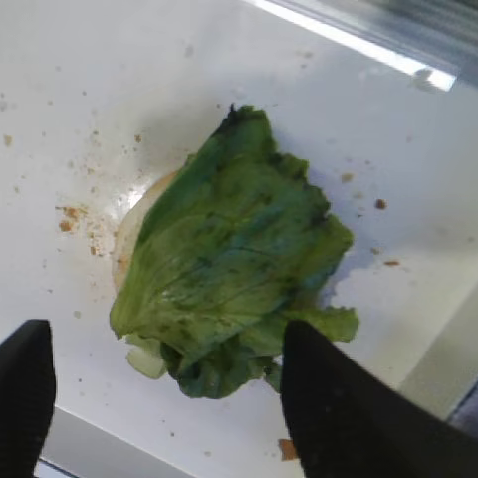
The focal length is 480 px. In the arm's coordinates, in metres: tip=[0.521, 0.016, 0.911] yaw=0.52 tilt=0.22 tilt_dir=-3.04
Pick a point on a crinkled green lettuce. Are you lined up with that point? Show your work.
Crinkled green lettuce: pixel (240, 244)
Spot straight below the gripper: (195, 283)
Gap right in the image ≈ 0.014 m
Gap up in the image ≈ 0.013 m
Image right, in the arm's axes = (cos(yaw), sin(yaw)) = (cos(0.52), sin(0.52)) = (0.868, 0.497)
Image up, in the arm's axes = (-sin(yaw), cos(yaw)) = (-0.497, 0.868)
Move = gap right × image right + gap up × image up = 0.014 × (0.868, 0.497) + 0.013 × (-0.497, 0.868) = (0.006, 0.018) m
Target = tip + move = (0.521, 0.016) + (0.006, 0.018) = (0.527, 0.034) m
Distance to move = √(0.006² + 0.018²) = 0.019 m
Lined up (within 0.02 m)? 0.019 < 0.02, so yes
